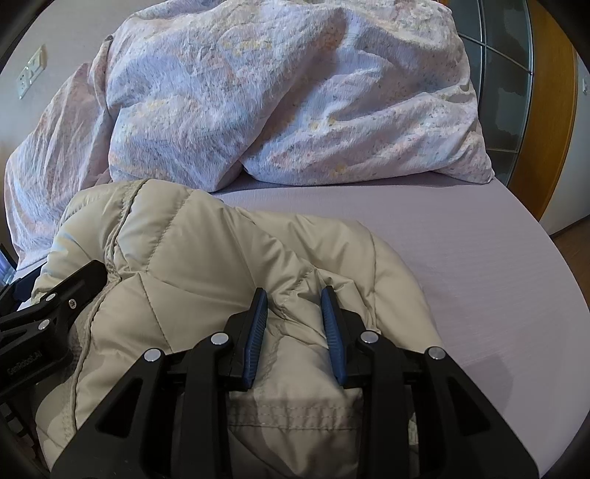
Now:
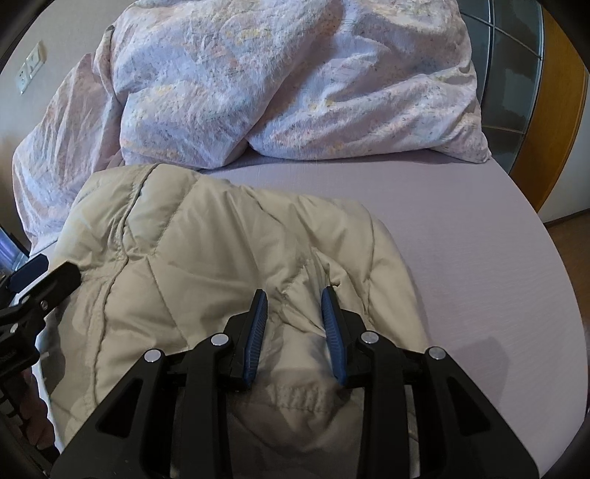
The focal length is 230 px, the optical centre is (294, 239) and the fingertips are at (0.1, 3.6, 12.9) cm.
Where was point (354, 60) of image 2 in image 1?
[357, 76]
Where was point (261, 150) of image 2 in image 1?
[257, 174]
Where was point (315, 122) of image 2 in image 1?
[316, 143]
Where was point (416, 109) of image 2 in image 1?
[421, 128]
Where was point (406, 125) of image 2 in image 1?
[412, 145]
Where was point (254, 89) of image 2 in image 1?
[251, 105]
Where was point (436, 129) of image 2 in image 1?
[442, 149]
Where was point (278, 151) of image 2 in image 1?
[275, 175]
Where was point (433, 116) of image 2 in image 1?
[438, 135]
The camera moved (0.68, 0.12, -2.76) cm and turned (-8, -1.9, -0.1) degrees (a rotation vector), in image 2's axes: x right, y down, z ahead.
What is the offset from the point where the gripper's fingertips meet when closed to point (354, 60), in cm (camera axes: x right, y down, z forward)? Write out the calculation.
Match in image 1: (357, 76)
Lens distortion: too large to triangulate
Depth by eye: about 19.2 cm
Right of the camera: about 6.7 cm
Down from the camera: about -20.1 cm
Offset = (right, down, depth) - fingertips = (6.7, -20.1, 19.2) - (0.1, 3.6, 12.9) = (6.6, -23.7, 6.3) cm
If I closed now, would that point be between the fingertips? no
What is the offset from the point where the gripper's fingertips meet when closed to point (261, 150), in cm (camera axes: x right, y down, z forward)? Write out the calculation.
Match in image 1: (257, 174)
Lens distortion: too large to triangulate
Depth by eye: about 28.5 cm
Right of the camera: about -4.4 cm
Down from the camera: about -11.8 cm
Offset = (right, down, depth) - fingertips = (-4.4, -11.8, 28.5) - (0.1, 3.6, 12.9) = (-4.5, -15.4, 15.6) cm
If I closed now, would that point be between the fingertips? no
